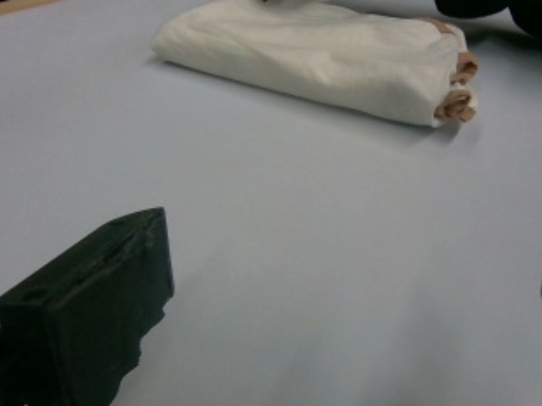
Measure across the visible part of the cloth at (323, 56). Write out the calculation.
Real size ≈ 22.5 cm
Edges: (158, 32), (471, 78)
Size in pixels = √((471 − 158)² + (78 − 32)²) = 316 px
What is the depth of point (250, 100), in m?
0.26
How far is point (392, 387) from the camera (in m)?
0.13
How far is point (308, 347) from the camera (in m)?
0.14
